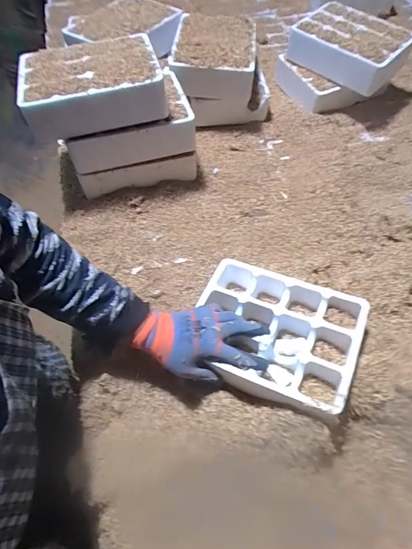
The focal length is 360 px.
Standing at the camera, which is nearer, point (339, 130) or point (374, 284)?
point (374, 284)

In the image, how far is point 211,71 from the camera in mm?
798

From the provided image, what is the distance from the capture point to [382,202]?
772mm

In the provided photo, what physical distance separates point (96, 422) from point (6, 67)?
2272mm

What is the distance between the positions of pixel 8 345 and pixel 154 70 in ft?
1.725

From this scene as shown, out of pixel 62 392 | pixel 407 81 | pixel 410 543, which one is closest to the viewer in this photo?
pixel 410 543

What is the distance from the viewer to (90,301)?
18.51 inches

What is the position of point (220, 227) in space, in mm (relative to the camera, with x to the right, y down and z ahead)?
(30, -96, 736)

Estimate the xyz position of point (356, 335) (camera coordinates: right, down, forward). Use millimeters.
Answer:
(214, 87, 509)

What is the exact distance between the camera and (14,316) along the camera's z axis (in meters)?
0.349

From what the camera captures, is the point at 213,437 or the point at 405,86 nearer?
the point at 213,437

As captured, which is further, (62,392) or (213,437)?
(62,392)

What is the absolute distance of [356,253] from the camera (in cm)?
65.8

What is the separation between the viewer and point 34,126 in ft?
2.059

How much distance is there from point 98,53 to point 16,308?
56.0cm

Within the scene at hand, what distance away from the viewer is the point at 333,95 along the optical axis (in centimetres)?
91.0

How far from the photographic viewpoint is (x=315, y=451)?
0.473 metres

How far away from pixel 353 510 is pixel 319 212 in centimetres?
51.4

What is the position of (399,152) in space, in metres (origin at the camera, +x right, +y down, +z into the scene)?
(0.465, -0.294, 0.858)

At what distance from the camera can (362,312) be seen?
1.734 ft

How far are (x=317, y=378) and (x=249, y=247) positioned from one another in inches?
11.19

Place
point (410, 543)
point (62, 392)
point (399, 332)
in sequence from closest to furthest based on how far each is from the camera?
point (410, 543)
point (399, 332)
point (62, 392)

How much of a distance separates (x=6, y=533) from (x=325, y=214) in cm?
68.2
